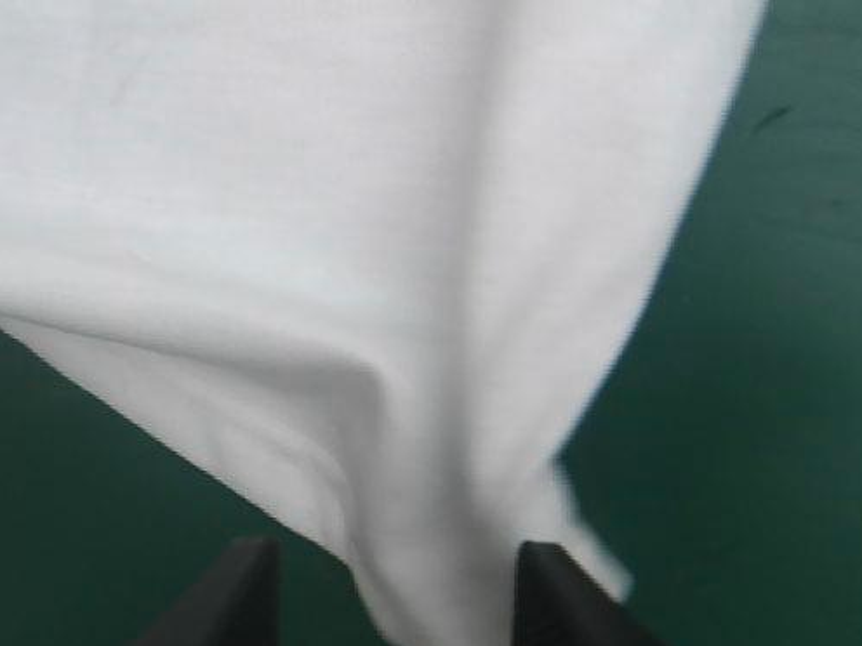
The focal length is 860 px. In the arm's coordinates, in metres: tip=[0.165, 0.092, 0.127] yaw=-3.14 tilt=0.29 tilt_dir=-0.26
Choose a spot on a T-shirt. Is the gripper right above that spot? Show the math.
T-shirt: pixel (268, 210)
Spot straight below the gripper: (450, 494)
Error right in the image ≈ -0.038 m
Error up in the image ≈ 0.049 m
Image right, in the arm's axes = (cos(yaw), sin(yaw)) = (cos(-3.14), sin(-3.14)) = (-1.000, -0.002)
Image up, in the arm's axes = (-sin(yaw), cos(yaw)) = (0.002, -1.000)
Move = error right × image right + error up × image up = -0.038 × (-1.000, -0.002) + 0.049 × (0.002, -1.000) = (0.038, -0.049) m
Goal = tip + move = (0.165, 0.092) + (0.038, -0.049) = (0.203, 0.043) m
Distance to move = √(0.038² + (-0.049)²) = 0.062 m
Lined up (within 0.02 m)? 0.062 ≥ 0.02, so no
